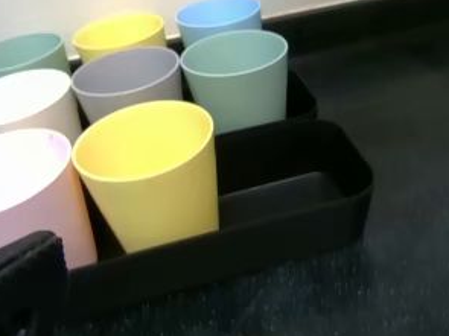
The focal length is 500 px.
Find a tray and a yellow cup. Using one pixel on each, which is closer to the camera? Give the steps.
Tray: pixel (292, 169), depth ≈ 34.9 cm
Yellow cup: pixel (174, 209), depth ≈ 24.9 cm
Comparison: 24.9 < 34.9
Closer: yellow cup
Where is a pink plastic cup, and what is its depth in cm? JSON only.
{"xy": [2, 180], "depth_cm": 28.3}
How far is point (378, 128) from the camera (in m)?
0.398
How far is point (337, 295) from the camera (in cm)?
26.9
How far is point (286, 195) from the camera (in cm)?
33.9
